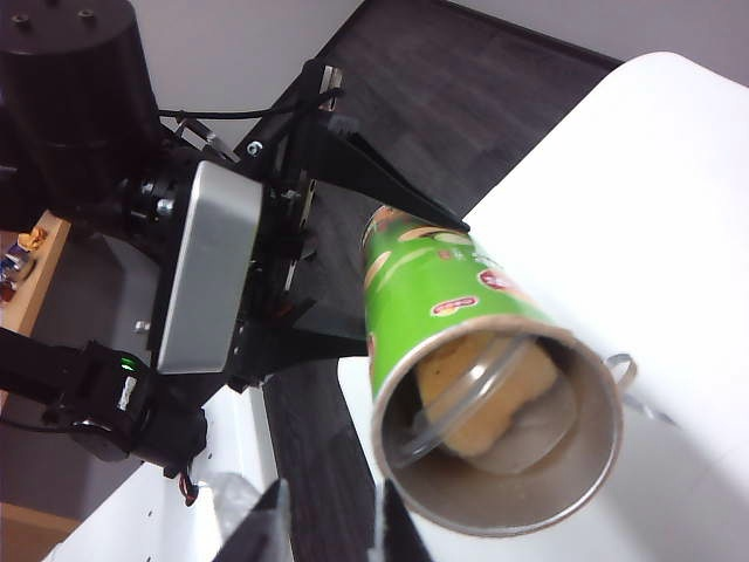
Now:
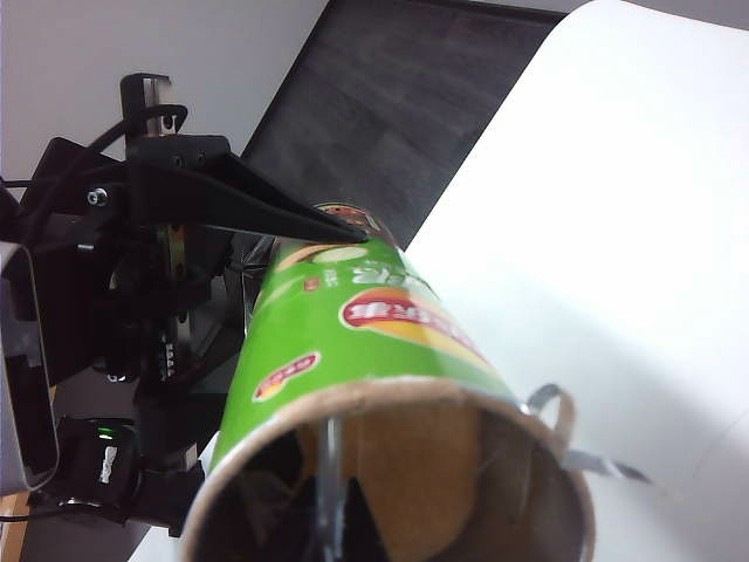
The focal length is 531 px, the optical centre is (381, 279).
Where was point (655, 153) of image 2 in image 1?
[696, 201]
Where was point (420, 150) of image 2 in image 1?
[437, 157]
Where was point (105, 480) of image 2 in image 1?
[123, 407]
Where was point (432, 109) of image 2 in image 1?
[455, 120]
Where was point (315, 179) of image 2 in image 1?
hidden
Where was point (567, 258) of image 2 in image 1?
[597, 280]
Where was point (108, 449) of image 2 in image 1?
[128, 379]
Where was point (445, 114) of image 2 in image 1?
[467, 127]
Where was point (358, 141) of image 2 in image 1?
[376, 136]
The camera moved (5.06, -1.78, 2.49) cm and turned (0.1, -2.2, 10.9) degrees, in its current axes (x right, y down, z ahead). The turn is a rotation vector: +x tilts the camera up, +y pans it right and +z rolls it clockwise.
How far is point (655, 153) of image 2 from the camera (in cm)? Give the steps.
In image 1: (696, 201)
Lens distortion: small
Without the rotation = (696, 201) rotated by (-0.1, 2.2, -10.9) degrees = (703, 139)
Shift in x = 703 - 655 = 48 px
Pixels from centre = 703 - 381 = 322 px
Depth = (focal length · move right - pixels from centre · move ahead) / shift = (531 · 5.06 - 322 · 2.49) / 48 = (2686.86 - 801.78) / 48 = 1885.08 / 48 = 39.3 cm
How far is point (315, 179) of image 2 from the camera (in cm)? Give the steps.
In image 1: hidden, so can't triangulate
Estimated depth ≈ 262.1 cm
